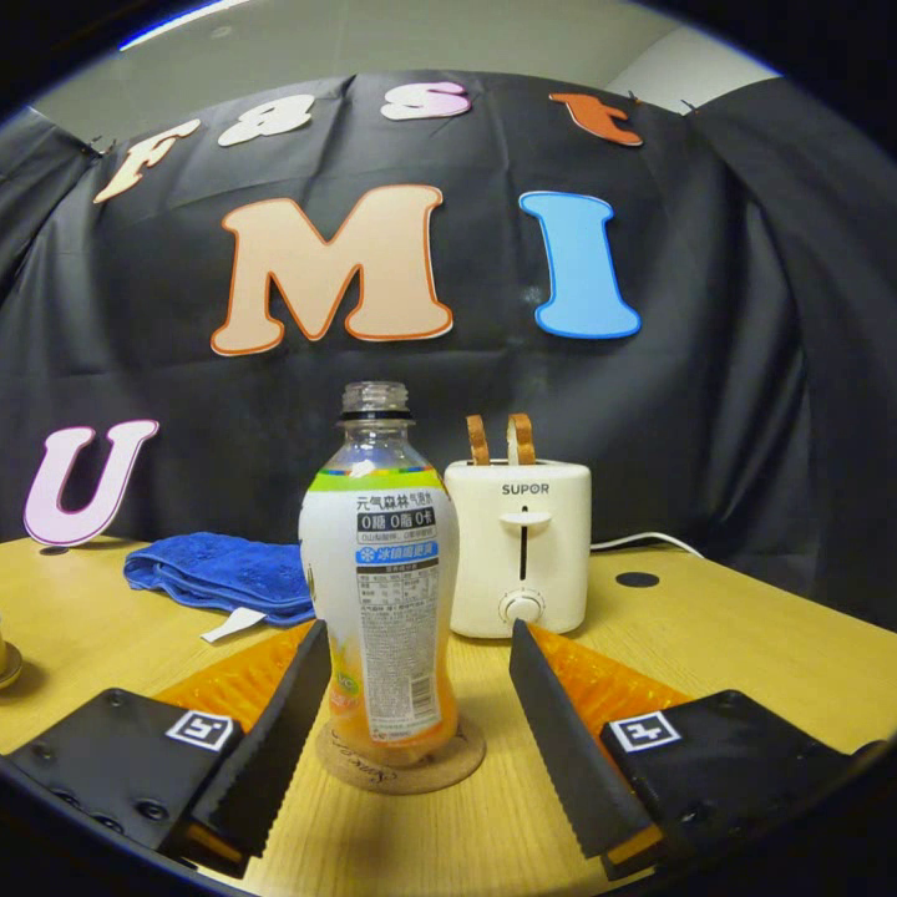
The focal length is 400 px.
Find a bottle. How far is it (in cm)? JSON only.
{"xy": [375, 506], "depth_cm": 13.7}
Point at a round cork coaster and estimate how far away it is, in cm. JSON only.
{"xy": [454, 761], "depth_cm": 16.4}
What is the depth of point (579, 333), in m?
0.568
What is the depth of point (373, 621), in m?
0.141
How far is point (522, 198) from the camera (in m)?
0.566
